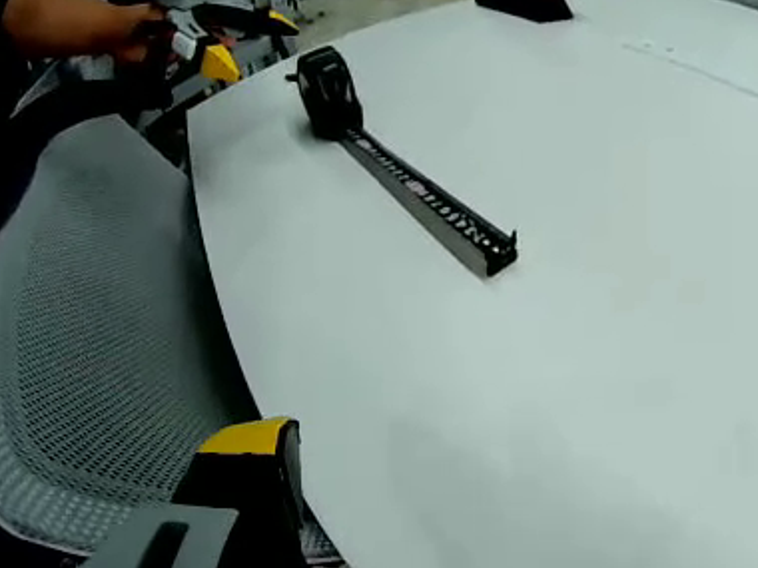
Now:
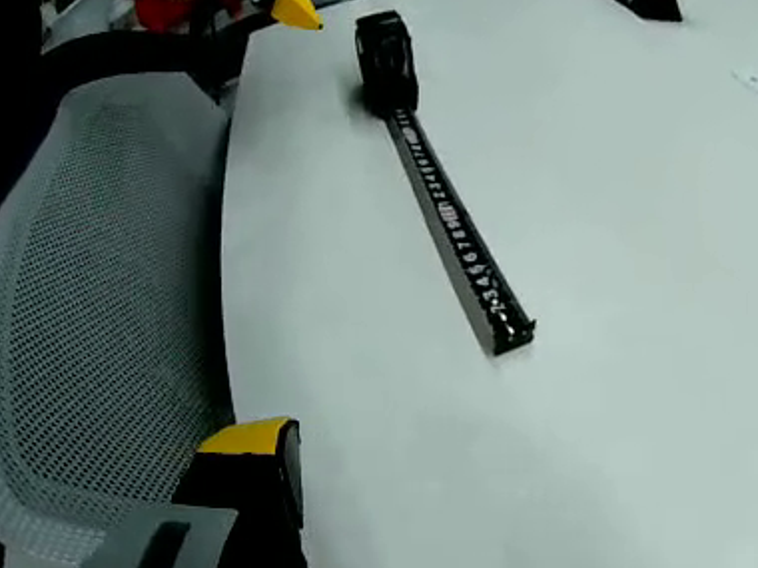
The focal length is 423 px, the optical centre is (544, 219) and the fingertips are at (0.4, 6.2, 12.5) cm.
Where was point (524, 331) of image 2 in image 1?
[508, 247]
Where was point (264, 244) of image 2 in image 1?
[250, 251]
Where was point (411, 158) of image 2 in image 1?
[370, 159]
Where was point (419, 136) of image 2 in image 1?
[373, 142]
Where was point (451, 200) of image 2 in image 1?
[415, 177]
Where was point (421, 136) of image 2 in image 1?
[374, 142]
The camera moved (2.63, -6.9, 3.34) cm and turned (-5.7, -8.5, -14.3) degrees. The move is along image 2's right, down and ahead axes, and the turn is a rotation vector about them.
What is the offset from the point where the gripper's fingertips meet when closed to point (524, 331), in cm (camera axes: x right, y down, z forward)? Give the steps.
Same point in image 1: (508, 247)
Lens distortion: small
Corrected for the turn = (508, 247) rotated by (5.7, 8.5, 14.3) degrees = (570, 203)
Disparity in y = 203 − 331 = -128 px
Pixels from centre = 203 − 219 = -16 px
Depth = (focal length × move down − pixels from centre × move ahead) / disparity = (423 × (-6.9) − (-16) × 3.34) / (-128) = (-2918.7 − (-53.44)) / (-128) = -2865.26 / (-128) = 22.4 cm
Right of the camera ≈ -1.1 cm
Down from the camera ≈ 6.1 cm
From the fingertips = (right, down, depth) − fingertips = (-1.1, 6.1, 22.4) − (0.4, 6.2, 12.5) = (-1.5, -0.1, 9.9) cm
If I closed now, would that point be between the fingertips? no
